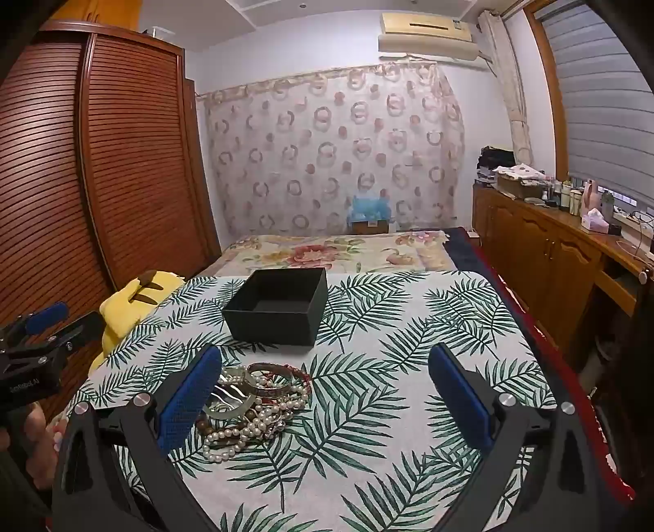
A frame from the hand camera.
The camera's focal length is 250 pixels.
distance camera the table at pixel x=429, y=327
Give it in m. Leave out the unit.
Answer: 0.33
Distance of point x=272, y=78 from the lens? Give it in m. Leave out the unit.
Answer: 1.72
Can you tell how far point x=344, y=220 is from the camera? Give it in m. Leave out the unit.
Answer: 2.26
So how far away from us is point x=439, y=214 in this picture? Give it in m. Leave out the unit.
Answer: 2.06
